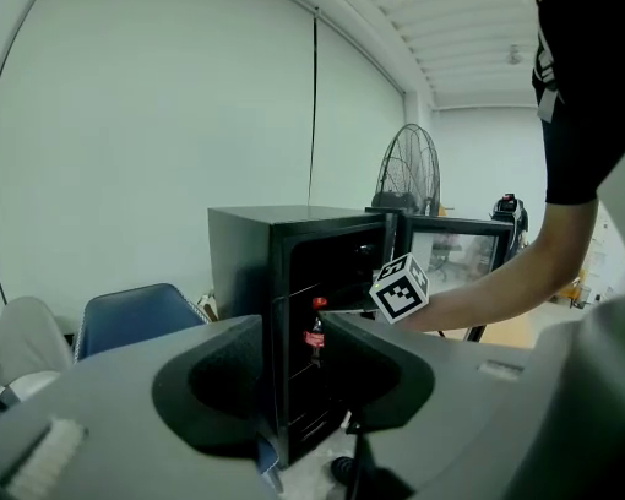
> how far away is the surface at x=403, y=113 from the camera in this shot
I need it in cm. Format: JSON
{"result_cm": 206.2}
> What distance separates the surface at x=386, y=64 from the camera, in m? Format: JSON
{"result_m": 1.383}
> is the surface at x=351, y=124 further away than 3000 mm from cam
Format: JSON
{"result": false}
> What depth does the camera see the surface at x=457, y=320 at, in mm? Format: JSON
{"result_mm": 270}
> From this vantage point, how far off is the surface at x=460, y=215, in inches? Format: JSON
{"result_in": 103.5}
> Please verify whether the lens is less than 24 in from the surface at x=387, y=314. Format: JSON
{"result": true}
